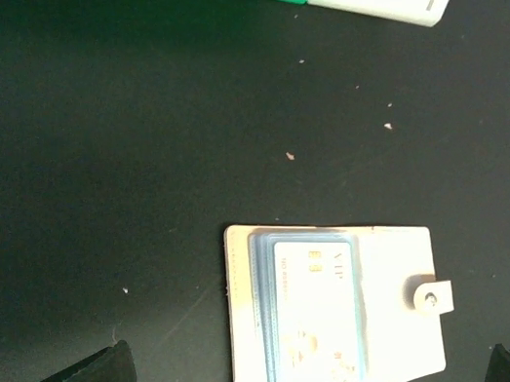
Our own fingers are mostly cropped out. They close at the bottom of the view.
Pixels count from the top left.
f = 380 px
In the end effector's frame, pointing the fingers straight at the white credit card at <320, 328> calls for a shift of 0.4 cm right and 6.8 cm down.
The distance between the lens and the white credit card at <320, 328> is 21.5 cm.
